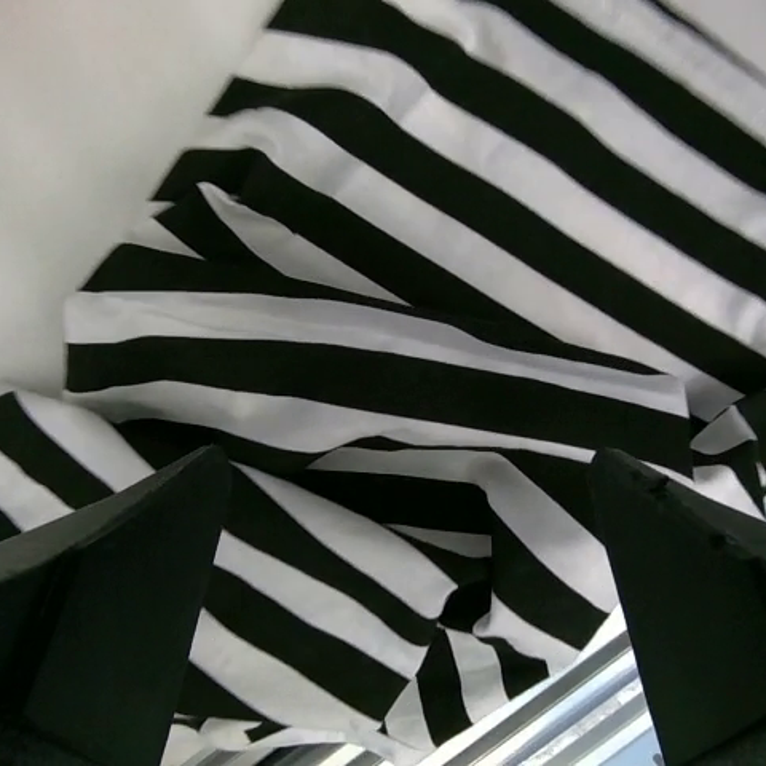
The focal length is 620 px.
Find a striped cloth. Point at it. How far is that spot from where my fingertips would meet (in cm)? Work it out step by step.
Where the fingertips would meet: at (414, 469), depth ≈ 14.9 cm
Striped cloth: at (468, 246), depth ≈ 26.0 cm
Ahead = object depth - fingertip depth = 26.0 - 14.9 = 11.1 cm
Right of the fingertips ≈ 2.1 cm
Down from the fingertips ≈ -7.9 cm
Total distance = sqrt(ahead^2 + right^2 + down^2) = sqrt(11.1^2 + 2.1^2 + (-7.9)^2) = 13.8 cm
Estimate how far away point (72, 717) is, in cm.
8.4
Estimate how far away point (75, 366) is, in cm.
22.3
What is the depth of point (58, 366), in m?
0.255
